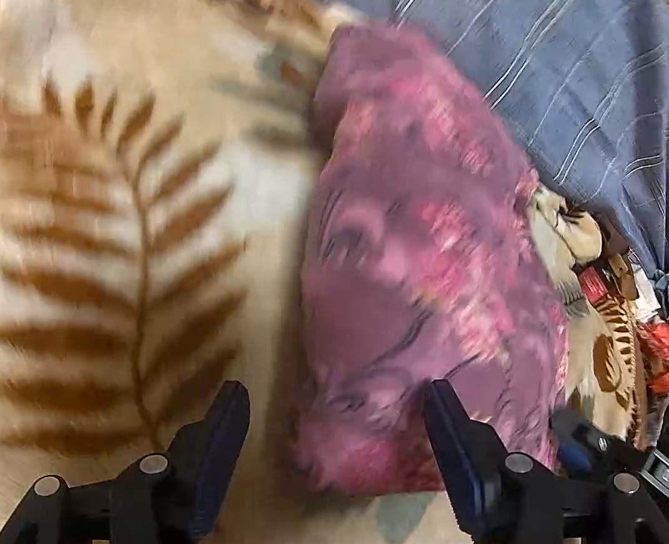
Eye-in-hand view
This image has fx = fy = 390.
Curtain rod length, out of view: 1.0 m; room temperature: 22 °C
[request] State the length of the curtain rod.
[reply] The curtain rod is 1.0 m long.
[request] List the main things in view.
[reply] Folded floral fabric, leaf-print blanket, blue striped fabric, black gripper fingers
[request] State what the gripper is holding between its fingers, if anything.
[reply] The gripper doesn't appear to be holding anything; its fingers are open above the fabrics.
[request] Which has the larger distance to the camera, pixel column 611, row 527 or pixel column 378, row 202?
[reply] Pixel column 378, row 202
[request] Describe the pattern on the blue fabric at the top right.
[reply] The blue fabric has thin, pale stripes.
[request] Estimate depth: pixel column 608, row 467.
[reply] Approximately 16 centimeters
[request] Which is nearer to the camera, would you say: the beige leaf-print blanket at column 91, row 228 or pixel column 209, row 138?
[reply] The beige leaf-print blanket at column 91, row 228
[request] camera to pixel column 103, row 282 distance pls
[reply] Approximately 11 centimeters
